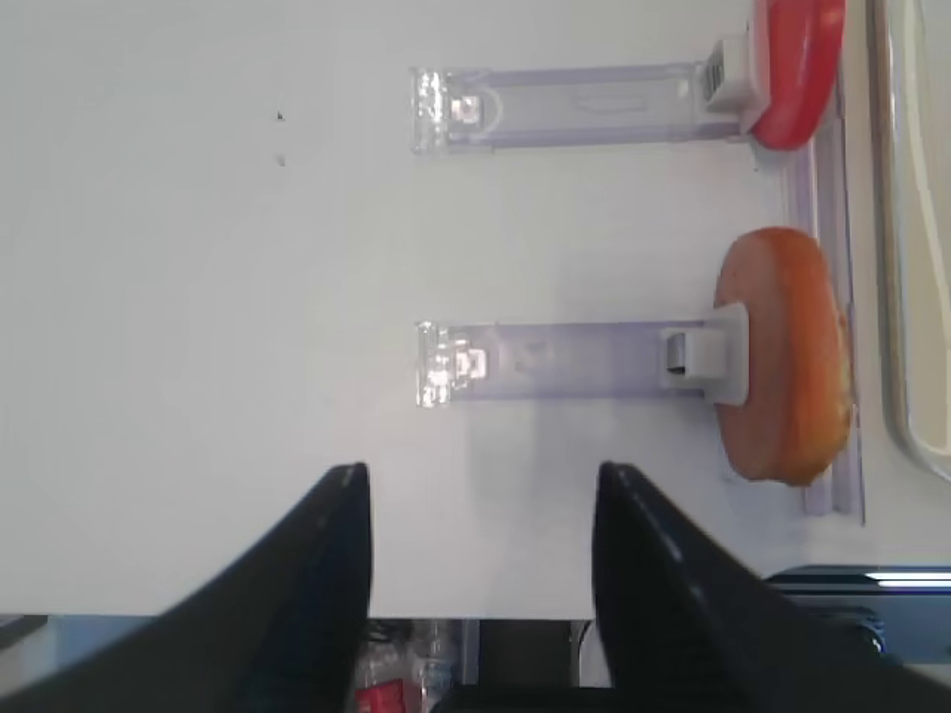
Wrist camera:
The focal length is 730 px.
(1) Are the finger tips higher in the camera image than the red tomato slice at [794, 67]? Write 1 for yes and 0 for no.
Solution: 0
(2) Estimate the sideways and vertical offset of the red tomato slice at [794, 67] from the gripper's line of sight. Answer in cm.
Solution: right by 11.4, then up by 6.0
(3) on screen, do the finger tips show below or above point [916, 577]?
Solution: above
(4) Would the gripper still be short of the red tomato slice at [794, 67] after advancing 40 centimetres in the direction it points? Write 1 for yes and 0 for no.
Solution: 0
